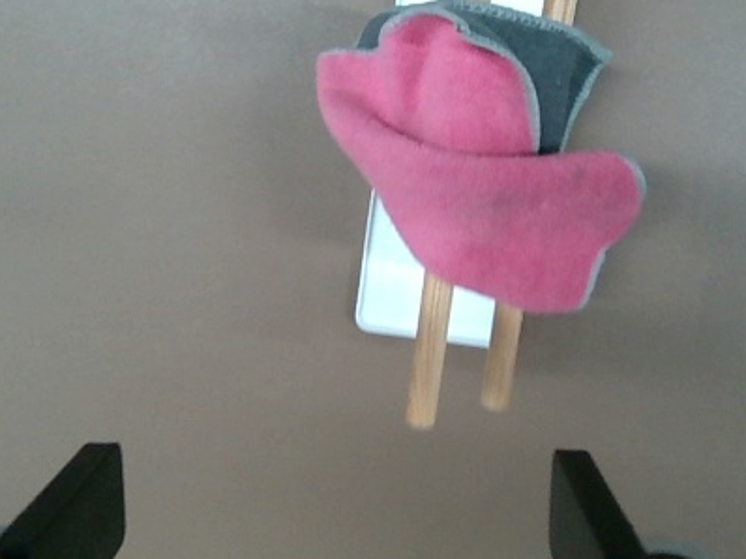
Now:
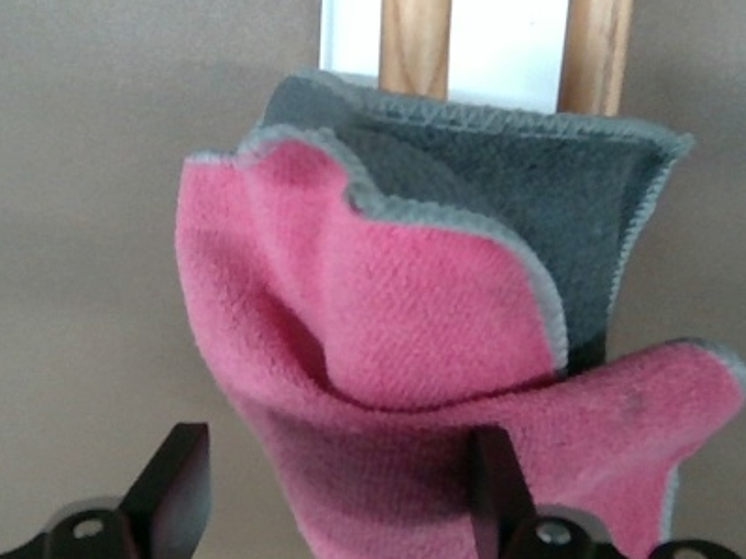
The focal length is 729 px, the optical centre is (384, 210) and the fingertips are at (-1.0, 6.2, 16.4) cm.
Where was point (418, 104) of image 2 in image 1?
[478, 2]
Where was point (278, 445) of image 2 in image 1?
[390, 178]
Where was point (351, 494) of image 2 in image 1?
[431, 193]
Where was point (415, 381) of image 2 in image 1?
[467, 138]
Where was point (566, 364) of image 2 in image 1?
[539, 150]
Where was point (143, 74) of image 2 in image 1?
[278, 11]
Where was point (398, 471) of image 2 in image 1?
[455, 185]
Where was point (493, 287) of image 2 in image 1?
[508, 94]
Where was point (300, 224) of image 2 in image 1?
[411, 65]
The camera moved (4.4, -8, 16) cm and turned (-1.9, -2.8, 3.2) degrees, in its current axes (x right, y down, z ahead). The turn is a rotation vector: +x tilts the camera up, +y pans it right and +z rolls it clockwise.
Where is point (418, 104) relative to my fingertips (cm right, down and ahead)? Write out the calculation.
Match in image 1: (478, 2)
Lens distortion: small
With the camera's turn undone = (478, 2) rotated by (1.9, 2.8, -3.2) degrees = (503, -32)
Disparity in y = -32 - 104 = -136 px
Pixels from centre = -32 - 210 = -242 px
Depth = (focal length × move down - pixels from centre × move ahead) / disparity = (729 × (-8) - (-242) × 16) / (-136) = (-5832 - (-3872)) / (-136) = -1960 / (-136) = 14.4 cm
Right of the camera = (x - centre x) × depth / focal length = (418 - 384) × 14.4 / 729 = 0.7 cm
Down from the camera = (y - centre y) × depth / focal length = (104 - 210) × 14.4 / 729 = -2.1 cm
Offset = (right, down, depth) - fingertips = (0.7, -2.1, 14.4) - (-1.0, 6.2, 16.4) = (1.7, -8.3, -2.0) cm
Between the fingers? no
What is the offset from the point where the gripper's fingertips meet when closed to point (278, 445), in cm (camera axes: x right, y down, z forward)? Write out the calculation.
Match in image 1: (390, 178)
Lens distortion: small
With the camera's turn undone = (390, 178) rotated by (1.9, 2.8, -3.2) degrees = (423, 152)
Disparity in y = 152 - 445 = -293 px
Pixels from centre = 152 - 210 = -58 px
Depth = (focal length × move down - pixels from centre × move ahead) / disparity = (729 × (-8) - (-58) × 16) / (-293) = (-5832 - (-928)) / (-293) = -4904 / (-293) = 16.7 cm
Right of the camera = (x - centre x) × depth / focal length = (278 - 384) × 16.7 / 729 = -2.4 cm
Down from the camera = (y - centre y) × depth / focal length = (445 - 210) × 16.7 / 729 = 5.4 cm
Offset = (right, down, depth) - fingertips = (-2.4, 5.4, 16.7) - (-1.0, 6.2, 16.4) = (-1.4, -0.8, 0.3) cm
Between the fingers? yes
